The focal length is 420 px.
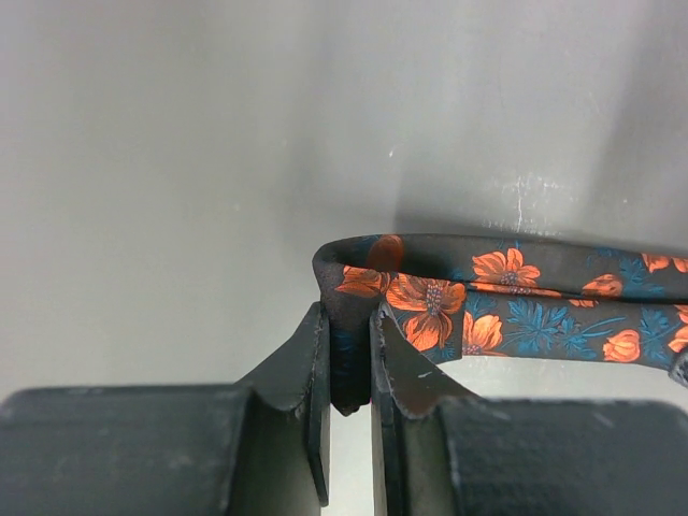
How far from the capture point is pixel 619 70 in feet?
0.633

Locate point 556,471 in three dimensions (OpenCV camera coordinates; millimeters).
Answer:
(15, 15, 30)

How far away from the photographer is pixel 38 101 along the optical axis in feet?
0.669

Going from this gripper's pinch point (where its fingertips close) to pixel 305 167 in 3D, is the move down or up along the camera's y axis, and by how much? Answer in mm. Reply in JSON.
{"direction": "up", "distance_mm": 65}

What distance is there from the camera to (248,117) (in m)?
0.203

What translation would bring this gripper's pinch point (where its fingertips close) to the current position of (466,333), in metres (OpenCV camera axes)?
(0.055, 0.017, 0.052)

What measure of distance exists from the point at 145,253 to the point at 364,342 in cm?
15.2

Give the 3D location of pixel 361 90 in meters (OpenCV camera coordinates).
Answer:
(0.006, -0.080, 0.199)

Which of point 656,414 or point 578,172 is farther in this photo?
point 578,172

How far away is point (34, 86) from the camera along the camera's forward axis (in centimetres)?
20.2

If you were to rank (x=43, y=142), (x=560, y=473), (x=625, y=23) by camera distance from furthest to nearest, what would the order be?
(x=43, y=142), (x=625, y=23), (x=560, y=473)

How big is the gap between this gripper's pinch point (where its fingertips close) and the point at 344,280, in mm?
27

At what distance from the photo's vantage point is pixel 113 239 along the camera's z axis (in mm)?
222

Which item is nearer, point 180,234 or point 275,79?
point 275,79

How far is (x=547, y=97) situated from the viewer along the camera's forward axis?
197 mm

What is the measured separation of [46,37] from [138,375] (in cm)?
18.0

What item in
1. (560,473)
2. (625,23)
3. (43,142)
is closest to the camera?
(560,473)

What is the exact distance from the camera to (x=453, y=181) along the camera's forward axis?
0.685ft

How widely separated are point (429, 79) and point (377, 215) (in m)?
0.069

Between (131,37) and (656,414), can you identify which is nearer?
(656,414)

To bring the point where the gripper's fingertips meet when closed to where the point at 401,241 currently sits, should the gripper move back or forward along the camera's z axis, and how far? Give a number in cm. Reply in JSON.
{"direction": "forward", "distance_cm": 3.2}

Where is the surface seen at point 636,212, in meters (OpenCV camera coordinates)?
(0.145, -0.024, 0.210)

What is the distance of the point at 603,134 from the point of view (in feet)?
0.659

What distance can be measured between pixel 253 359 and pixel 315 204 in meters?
0.096

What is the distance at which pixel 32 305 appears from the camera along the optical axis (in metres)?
0.233

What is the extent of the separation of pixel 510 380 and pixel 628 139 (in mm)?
139
